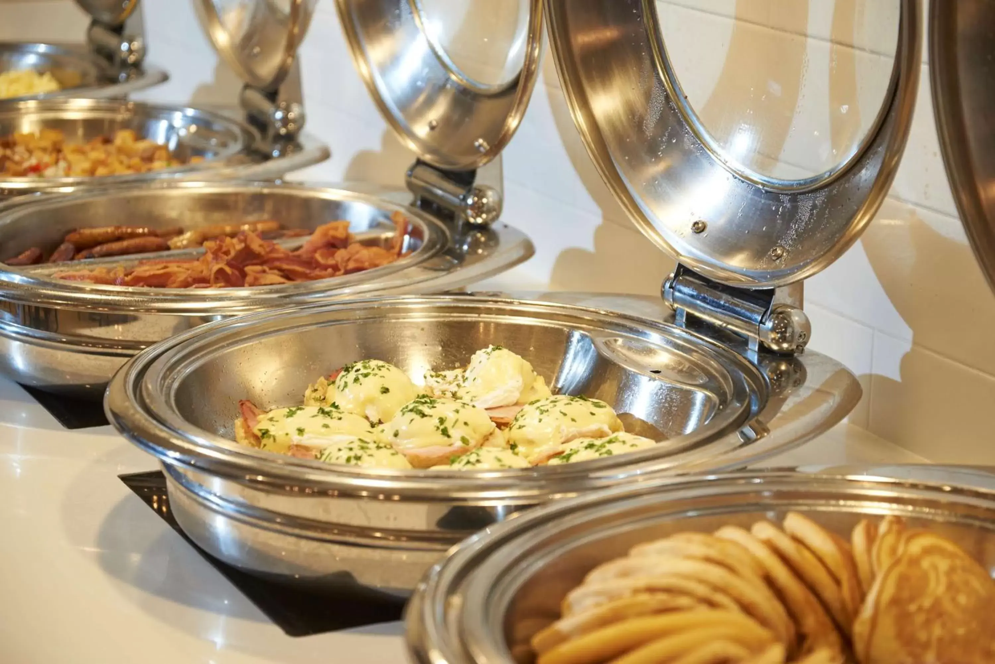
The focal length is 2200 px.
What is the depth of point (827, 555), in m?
1.139
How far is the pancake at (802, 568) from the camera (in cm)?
113.1
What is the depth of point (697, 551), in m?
1.127
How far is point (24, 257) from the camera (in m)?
1.859
